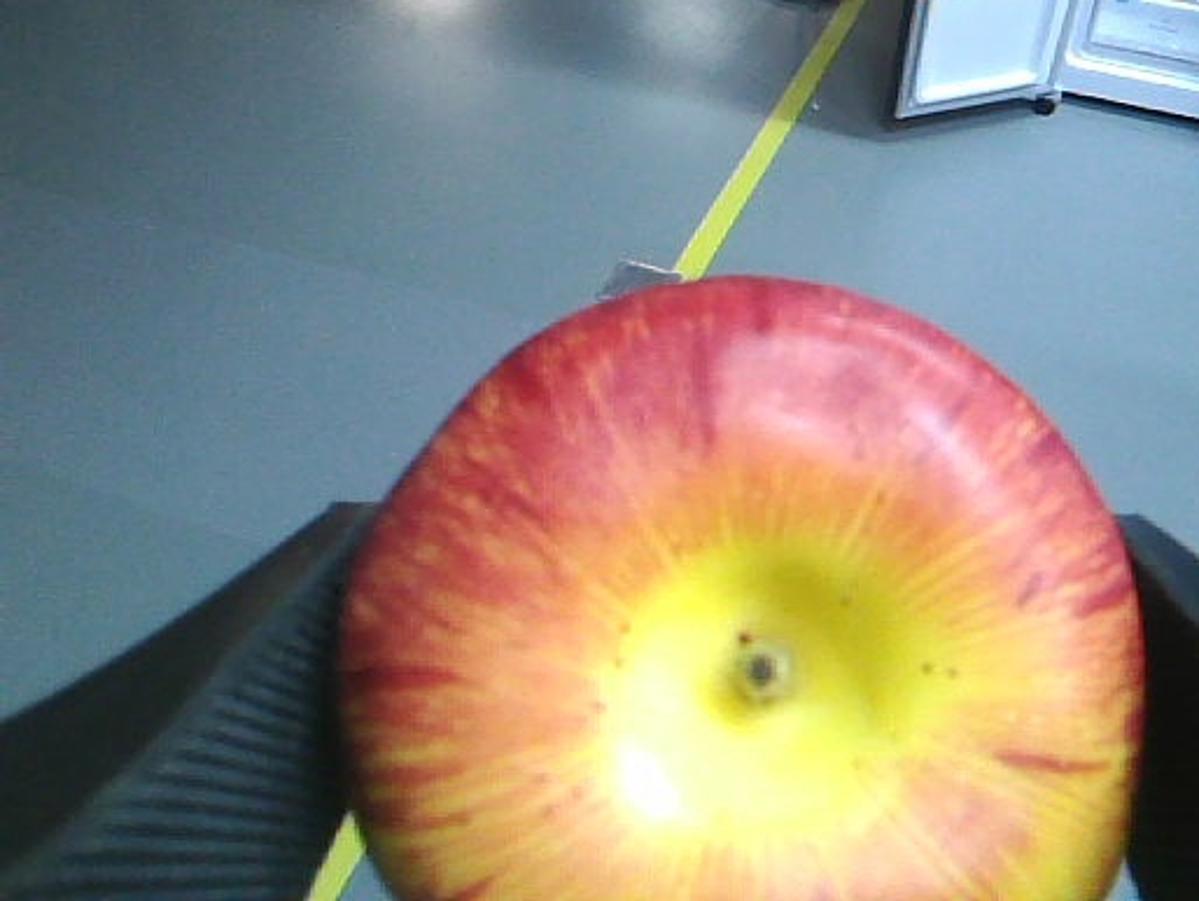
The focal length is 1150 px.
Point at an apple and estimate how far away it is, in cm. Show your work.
Position in the image: (745, 596)
Opposite edges: (353, 589), (1132, 589)
Apparent size = 1132 - 353 = 779 px
Real size ≈ 6.8 cm
Depth = focal length · real size / apparent size = 1150 · 6.8 / 779 = 10.0 cm
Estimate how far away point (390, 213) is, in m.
2.114
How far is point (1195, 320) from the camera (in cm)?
196.9
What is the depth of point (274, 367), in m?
1.796
